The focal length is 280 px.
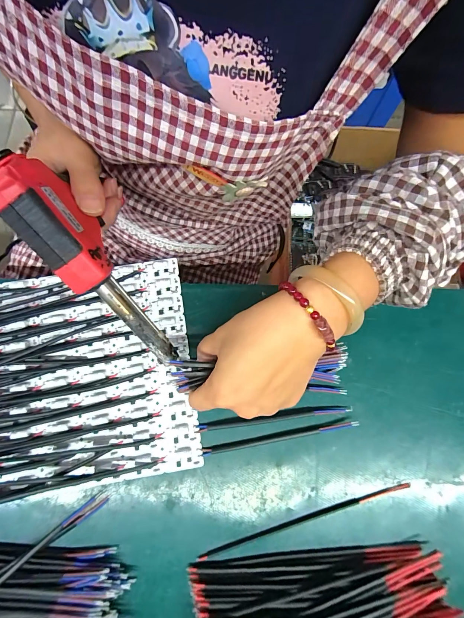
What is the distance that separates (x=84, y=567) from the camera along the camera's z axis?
224mm

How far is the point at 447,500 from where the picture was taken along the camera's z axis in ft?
0.807

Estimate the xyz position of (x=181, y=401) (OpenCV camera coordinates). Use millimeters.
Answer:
(-46, 86, 259)

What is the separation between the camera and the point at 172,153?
195 mm

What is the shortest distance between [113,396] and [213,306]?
12.5 cm

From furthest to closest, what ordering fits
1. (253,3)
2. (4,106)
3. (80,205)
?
1. (4,106)
2. (80,205)
3. (253,3)

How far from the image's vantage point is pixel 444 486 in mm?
249

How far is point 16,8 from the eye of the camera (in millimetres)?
146

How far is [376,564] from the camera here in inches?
8.99

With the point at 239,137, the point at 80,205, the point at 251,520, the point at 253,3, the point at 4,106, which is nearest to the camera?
the point at 253,3

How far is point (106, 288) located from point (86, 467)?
16.3 centimetres

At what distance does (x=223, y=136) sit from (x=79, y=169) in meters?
0.110

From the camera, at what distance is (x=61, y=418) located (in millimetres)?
250

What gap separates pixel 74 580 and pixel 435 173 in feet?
1.379

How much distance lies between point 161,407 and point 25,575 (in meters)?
0.157

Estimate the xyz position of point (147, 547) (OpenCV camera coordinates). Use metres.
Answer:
(-0.070, 0.200, 0.234)

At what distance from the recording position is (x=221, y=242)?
0.389 m

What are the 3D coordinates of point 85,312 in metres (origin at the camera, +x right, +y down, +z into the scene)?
(-0.142, 0.004, 0.271)

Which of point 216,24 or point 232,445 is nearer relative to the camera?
point 216,24

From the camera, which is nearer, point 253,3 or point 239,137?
point 253,3

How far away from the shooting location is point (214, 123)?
0.570 feet

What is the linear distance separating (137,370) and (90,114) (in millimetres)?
200

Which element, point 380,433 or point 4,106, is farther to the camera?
point 4,106
